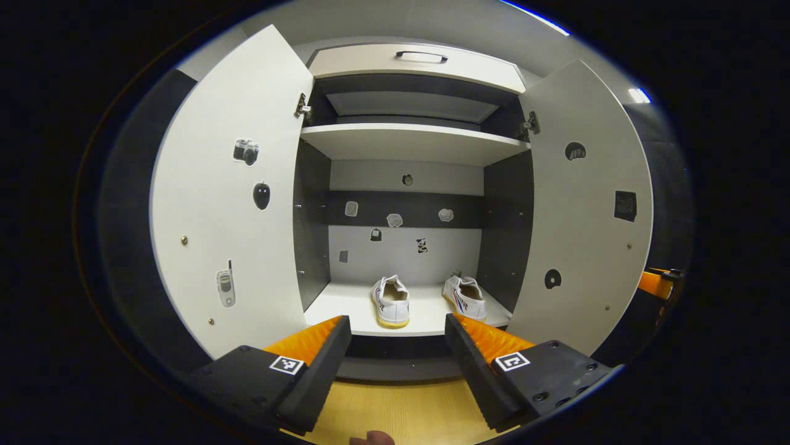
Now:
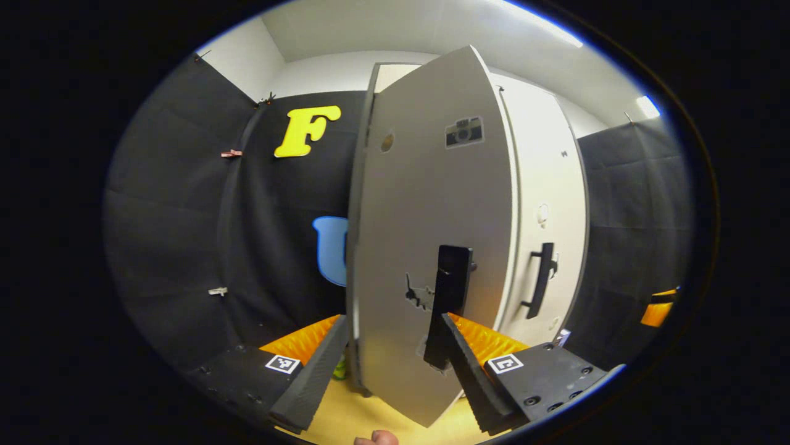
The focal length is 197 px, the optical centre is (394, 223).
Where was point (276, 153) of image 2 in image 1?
hidden
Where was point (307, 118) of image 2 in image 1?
hidden
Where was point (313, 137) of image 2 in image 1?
hidden
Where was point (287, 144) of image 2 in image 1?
hidden
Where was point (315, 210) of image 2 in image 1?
hidden
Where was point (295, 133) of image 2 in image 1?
hidden
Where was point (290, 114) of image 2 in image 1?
hidden
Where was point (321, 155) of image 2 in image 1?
hidden
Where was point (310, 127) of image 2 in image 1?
hidden
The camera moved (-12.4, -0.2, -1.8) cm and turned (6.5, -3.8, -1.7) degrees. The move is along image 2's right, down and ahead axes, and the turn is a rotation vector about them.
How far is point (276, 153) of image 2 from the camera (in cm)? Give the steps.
In image 1: hidden, so can't triangulate
Estimated depth ≈ 77.1 cm
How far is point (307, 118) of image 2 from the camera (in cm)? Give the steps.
In image 1: hidden, so can't triangulate
Estimated depth ≈ 79.2 cm
